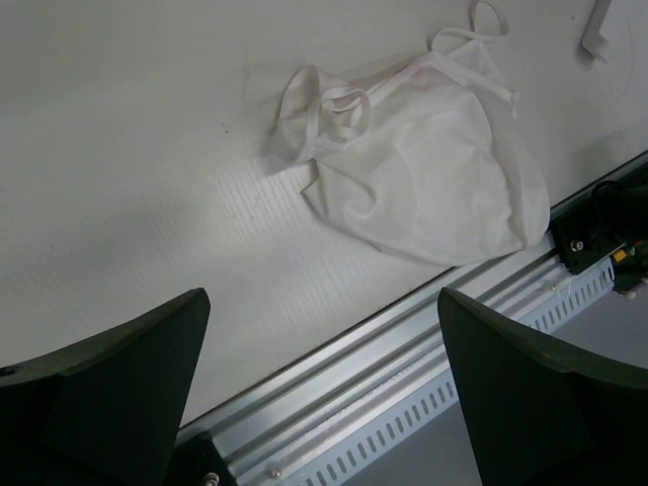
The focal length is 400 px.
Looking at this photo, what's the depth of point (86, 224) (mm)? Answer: 293 millimeters.
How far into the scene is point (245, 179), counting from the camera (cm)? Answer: 33.1 centimeters.
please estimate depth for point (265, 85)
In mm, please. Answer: 332 millimeters.
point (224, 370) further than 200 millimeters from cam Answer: Yes.
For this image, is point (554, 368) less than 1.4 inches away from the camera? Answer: No.
